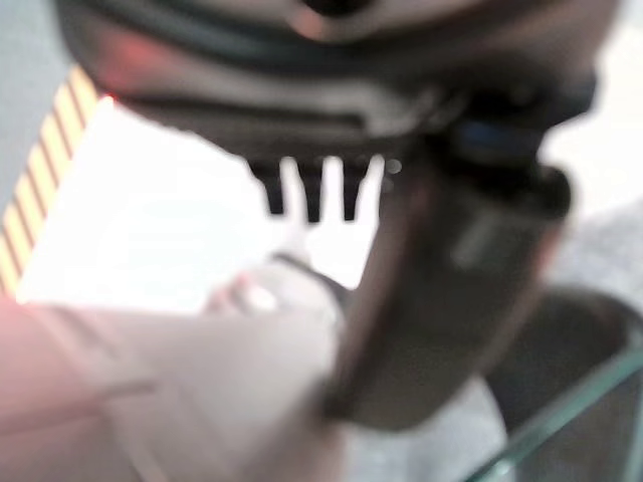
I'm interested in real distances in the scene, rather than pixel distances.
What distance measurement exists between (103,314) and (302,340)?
0.087m

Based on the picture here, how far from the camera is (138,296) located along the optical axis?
0.466 m

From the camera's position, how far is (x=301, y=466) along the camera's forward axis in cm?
10.2

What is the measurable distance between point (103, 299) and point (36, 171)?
0.220m

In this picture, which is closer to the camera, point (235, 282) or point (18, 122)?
point (235, 282)

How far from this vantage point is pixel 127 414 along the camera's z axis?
75mm

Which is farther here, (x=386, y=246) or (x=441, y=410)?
(x=441, y=410)

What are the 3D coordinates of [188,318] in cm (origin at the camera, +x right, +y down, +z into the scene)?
(-5.4, 2.4, 11.2)

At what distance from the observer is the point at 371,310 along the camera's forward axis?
7.6 cm

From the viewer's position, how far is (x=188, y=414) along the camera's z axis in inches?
3.36

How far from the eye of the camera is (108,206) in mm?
459

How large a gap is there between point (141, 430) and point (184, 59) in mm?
82

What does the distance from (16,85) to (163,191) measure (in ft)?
0.902

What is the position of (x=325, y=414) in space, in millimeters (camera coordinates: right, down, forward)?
(-5, 66, 125)

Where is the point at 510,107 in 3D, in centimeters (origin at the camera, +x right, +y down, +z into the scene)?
(2.7, -2.2, 4.6)

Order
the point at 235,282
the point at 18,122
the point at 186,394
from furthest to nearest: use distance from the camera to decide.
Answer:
the point at 18,122 → the point at 235,282 → the point at 186,394

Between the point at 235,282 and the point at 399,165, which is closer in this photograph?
the point at 399,165

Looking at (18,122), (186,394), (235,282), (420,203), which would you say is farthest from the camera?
(18,122)

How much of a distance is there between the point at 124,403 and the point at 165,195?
451 millimetres

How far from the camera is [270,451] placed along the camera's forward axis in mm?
97

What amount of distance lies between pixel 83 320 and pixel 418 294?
89 mm

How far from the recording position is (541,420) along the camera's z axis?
20.9cm

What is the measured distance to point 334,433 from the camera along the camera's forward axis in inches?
4.81
